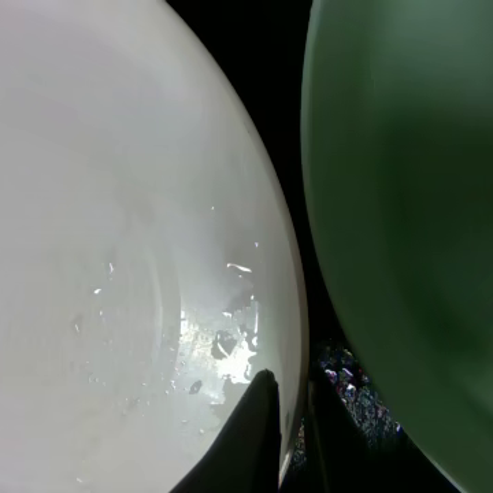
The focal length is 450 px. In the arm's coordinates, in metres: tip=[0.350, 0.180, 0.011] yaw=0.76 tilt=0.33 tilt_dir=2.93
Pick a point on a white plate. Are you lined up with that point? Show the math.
White plate: pixel (76, 221)
Going straight down, the gripper lands at: (292, 383)
Offset right in the picture ~ -0.054 m
Offset up in the picture ~ 0.038 m
Picture right, in the arm's axes = (cos(yaw), sin(yaw)) = (cos(0.76), sin(0.76)) = (0.725, 0.689)
Picture up, in the arm's axes = (-sin(yaw), cos(yaw)) = (-0.689, 0.725)
Move = offset right * picture right + offset up * picture up = -0.054 * (0.725, 0.689) + 0.038 * (-0.689, 0.725) = (-0.065, -0.010) m
Target = tip + move = (0.350, 0.180) + (-0.065, -0.010) = (0.285, 0.170) m
Length of the move = sqrt((-0.065)**2 + (-0.010)**2) = 0.066 m
Lined up (within 0.02 m)? 0.066 >= 0.02, so no
